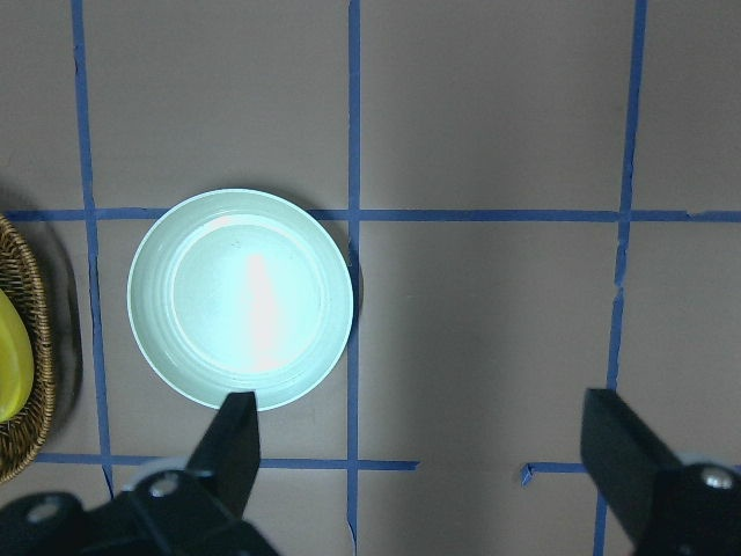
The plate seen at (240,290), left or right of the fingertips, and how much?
left 14.5 centimetres
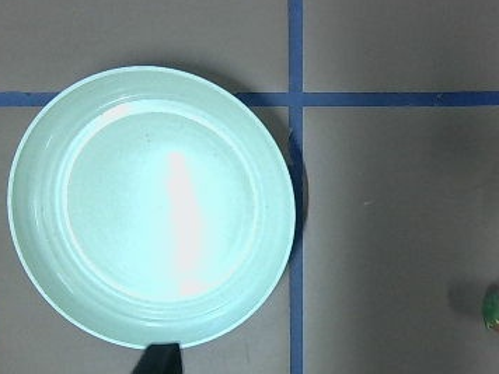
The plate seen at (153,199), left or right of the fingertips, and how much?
left 14.4 centimetres
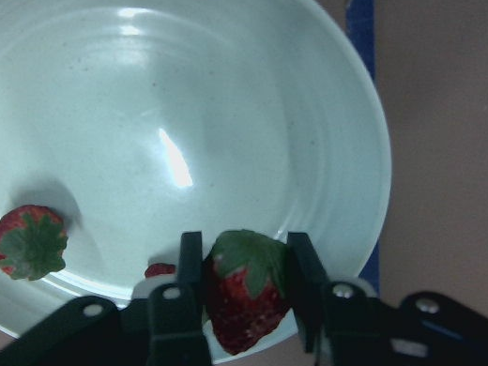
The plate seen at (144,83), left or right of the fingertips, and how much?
left 3.9 centimetres
